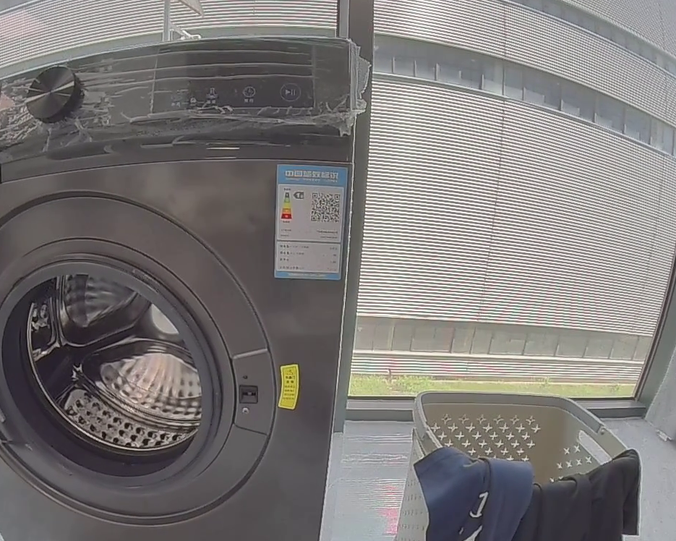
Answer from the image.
What is the depth value of the drum at pixel x=116, y=361?
Options: 44 cm | 65 cm | 30 cm
65 cm
Range to pixel x=71, y=91?
Options: 31 cm | 67 cm | 147 cm | 14 cm
31 cm
Is it pixel x=243, y=97 or pixel x=514, y=95 that's farther from the camera?
Options: pixel x=514, y=95 | pixel x=243, y=97
pixel x=514, y=95
depth from camera for pixel x=162, y=254
Options: 36 cm | 17 cm | 8 cm | 78 cm
36 cm
Report the depth value at pixel x=458, y=467.
Options: 86 cm | 163 cm | 46 cm | 309 cm
46 cm
